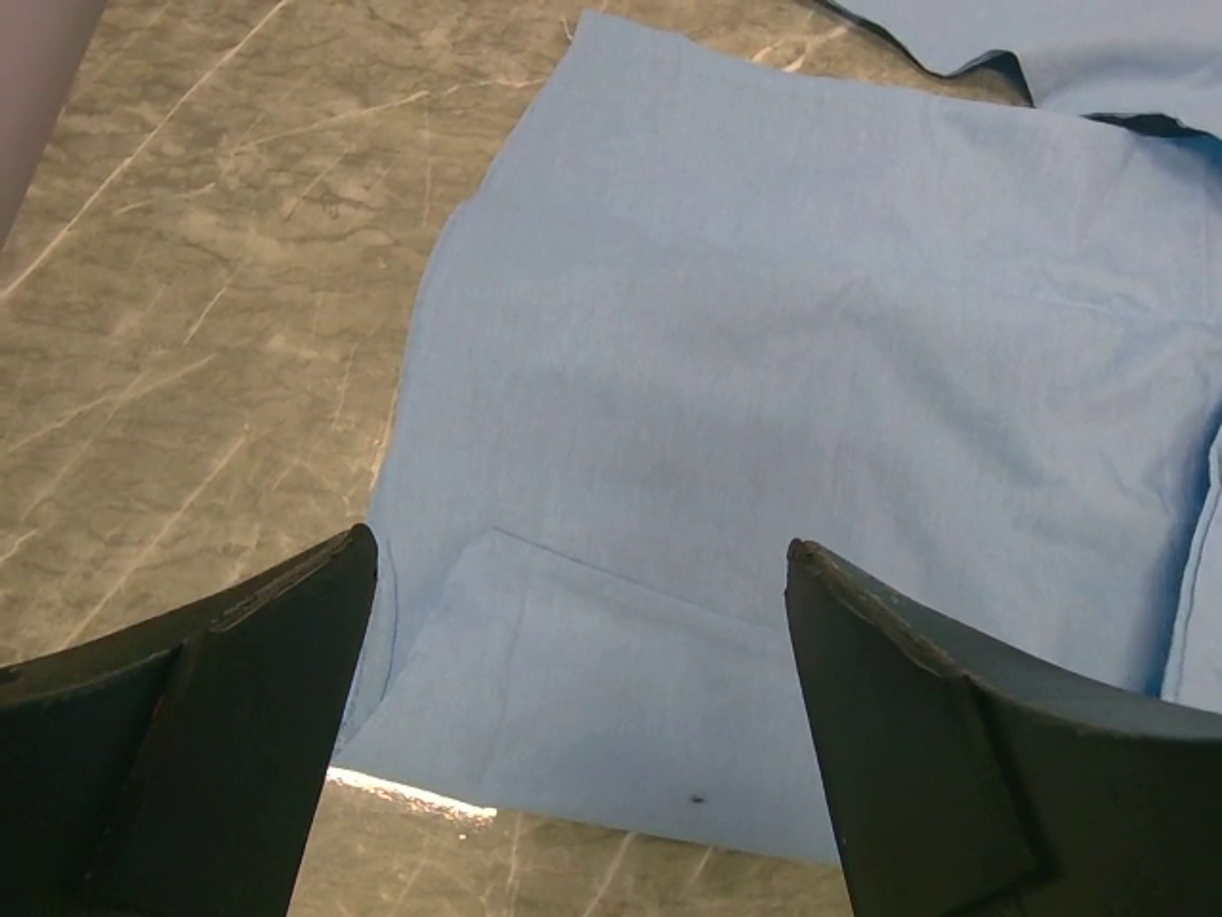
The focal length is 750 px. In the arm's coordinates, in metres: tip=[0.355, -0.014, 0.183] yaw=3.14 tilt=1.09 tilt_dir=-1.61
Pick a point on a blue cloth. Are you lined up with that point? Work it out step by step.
Blue cloth: at (745, 306)
Going straight down, the gripper lands at: (571, 586)
Gap right in the image ≈ 0.076 m
Gap up in the image ≈ 0.124 m
Image right, in the arm's axes = (cos(yaw), sin(yaw)) = (cos(3.14), sin(3.14)) = (-1.000, 0.002)
Image up, in the arm's axes = (-sin(yaw), cos(yaw)) = (-0.002, -1.000)
Move = gap right · image right + gap up · image up = 0.076 · (-1.000, 0.002) + 0.124 · (-0.002, -1.000) = (-0.076, -0.124) m
New position = tip + move = (0.355, -0.014) + (-0.076, -0.124) = (0.279, -0.138) m
Distance to move = √((-0.076)² + (-0.124)²) = 0.145 m
Lined up (within 0.02 m)? 0.145 ≥ 0.02, so no
